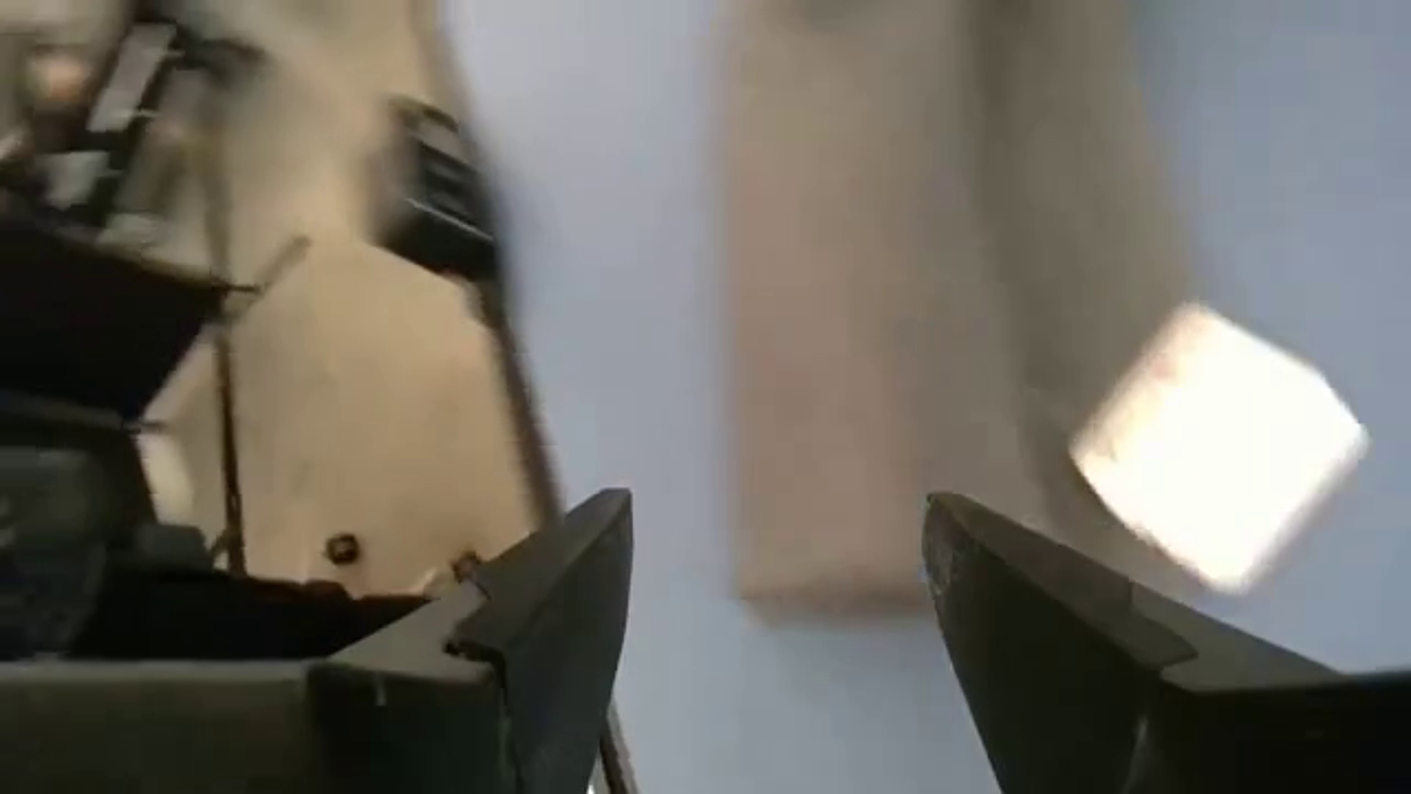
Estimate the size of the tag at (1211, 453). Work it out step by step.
Real size ≈ 5.4 cm
Endpoints: (1144, 540), (1290, 355)
Size in pixels = √((1290 − 1144)² + (540 − 355)²) = 236 px
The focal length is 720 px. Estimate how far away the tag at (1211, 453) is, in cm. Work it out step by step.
Depth = focal length × real size ÷ size in pixels = 720 × 5.4 ÷ 236 = 16.5 cm
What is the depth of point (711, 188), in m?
0.26
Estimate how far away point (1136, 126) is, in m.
0.19
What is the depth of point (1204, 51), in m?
0.19
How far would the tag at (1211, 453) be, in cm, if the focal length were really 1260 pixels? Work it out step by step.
Depth = focal length × real size ÷ size in pixels = 1260 × 5.4 ÷ 236 = 28.8 cm
